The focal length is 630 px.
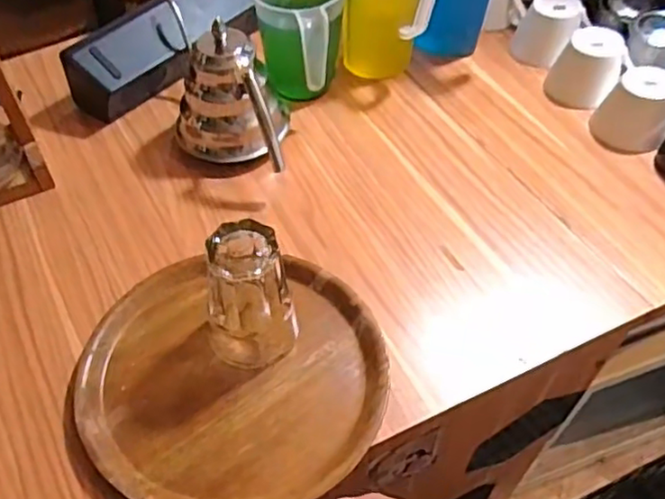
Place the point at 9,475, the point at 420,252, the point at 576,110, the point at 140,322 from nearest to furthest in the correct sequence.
the point at 9,475, the point at 140,322, the point at 420,252, the point at 576,110

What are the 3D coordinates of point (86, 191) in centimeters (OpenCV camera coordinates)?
(-30.5, -6.9, 75.7)

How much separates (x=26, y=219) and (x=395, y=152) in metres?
0.451

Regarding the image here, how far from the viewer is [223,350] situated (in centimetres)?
61.1

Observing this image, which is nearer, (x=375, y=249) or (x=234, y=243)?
(x=234, y=243)

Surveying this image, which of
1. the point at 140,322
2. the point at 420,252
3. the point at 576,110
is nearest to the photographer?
the point at 140,322

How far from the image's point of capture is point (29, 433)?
1.809ft

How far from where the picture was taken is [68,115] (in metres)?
0.849

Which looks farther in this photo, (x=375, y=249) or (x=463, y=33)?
(x=463, y=33)

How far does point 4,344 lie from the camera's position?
0.616 meters

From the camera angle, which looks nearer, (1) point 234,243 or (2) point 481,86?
(1) point 234,243

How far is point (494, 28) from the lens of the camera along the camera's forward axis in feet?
3.210

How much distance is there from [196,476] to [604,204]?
0.532m

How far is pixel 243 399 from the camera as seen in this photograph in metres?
0.575

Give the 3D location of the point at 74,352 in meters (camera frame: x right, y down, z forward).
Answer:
(-0.266, 0.107, 0.613)

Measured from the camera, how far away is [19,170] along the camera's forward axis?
74.2 cm

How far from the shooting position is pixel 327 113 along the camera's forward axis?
852 millimetres

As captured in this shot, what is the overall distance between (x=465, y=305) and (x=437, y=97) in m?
0.337

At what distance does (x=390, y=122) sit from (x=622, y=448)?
832mm

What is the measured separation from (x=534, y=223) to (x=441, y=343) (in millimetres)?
196

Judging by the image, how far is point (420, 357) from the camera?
619 millimetres

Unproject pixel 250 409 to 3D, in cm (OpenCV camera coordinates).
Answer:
(-7.8, 15.1, 56.8)

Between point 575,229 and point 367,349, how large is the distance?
0.285 m
